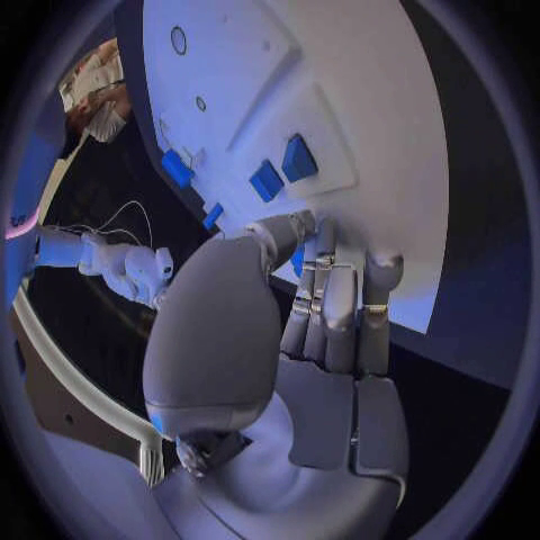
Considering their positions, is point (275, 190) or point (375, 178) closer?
point (375, 178)

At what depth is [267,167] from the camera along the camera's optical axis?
108 millimetres

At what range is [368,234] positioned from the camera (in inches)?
4.03

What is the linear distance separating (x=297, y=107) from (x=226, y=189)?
161mm

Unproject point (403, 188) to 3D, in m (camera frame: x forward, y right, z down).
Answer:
(0.062, 0.073, -0.037)

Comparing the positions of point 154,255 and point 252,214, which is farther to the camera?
point 154,255

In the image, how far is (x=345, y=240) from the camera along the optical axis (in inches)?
4.88

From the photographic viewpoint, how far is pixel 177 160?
210 millimetres

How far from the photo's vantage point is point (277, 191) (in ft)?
0.379

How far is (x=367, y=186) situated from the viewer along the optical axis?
79mm

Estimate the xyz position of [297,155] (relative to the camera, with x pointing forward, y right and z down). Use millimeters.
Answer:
(78, 15, -53)

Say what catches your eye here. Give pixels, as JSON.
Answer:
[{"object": "board", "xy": [371, 101]}]

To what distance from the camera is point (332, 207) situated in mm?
110

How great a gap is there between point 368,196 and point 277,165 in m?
0.068

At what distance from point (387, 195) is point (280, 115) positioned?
76 millimetres

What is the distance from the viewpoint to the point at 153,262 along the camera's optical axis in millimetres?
290

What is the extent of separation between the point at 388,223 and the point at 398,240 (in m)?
0.014

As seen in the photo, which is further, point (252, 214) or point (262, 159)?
point (252, 214)
